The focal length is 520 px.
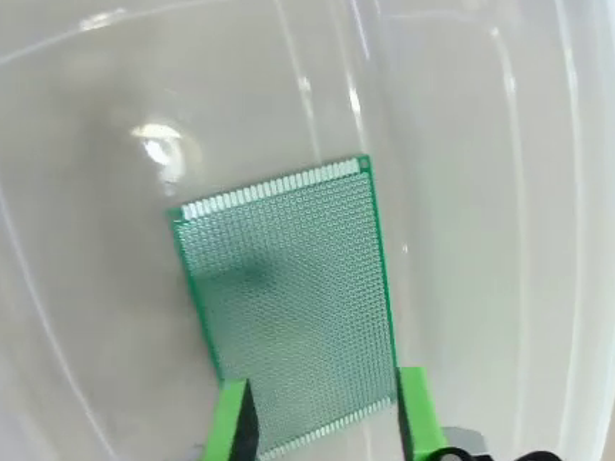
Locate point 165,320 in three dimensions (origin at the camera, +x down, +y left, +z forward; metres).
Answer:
(0.034, 0.053, 0.186)

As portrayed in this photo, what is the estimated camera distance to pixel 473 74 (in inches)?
6.11

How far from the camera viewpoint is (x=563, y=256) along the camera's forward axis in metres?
0.15

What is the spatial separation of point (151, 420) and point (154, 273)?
6.3cm

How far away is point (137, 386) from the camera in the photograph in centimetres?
18.7

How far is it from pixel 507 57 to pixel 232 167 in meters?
0.10

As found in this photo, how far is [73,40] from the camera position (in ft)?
0.49

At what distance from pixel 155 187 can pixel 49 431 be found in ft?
0.35

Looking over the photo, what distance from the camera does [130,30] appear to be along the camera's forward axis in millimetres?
156

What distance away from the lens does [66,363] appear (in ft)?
0.57

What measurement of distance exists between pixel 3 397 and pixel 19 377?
0.039ft

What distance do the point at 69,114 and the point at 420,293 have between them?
16.0cm

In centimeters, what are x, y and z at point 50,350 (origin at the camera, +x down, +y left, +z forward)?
(4.4, 9.5, 17.1)

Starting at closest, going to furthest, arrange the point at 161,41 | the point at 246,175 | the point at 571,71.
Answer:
the point at 571,71, the point at 161,41, the point at 246,175

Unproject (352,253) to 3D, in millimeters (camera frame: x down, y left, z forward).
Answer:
(9, -18, 209)

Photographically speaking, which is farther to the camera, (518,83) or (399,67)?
(399,67)

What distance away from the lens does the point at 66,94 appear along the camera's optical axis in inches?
6.03

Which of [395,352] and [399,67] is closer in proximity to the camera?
[399,67]

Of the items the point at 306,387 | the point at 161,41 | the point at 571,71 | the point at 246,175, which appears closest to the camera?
the point at 571,71

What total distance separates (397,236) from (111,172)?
0.384ft

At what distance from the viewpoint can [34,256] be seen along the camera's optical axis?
0.16m

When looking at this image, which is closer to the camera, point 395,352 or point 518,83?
point 518,83

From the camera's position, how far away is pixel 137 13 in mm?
156
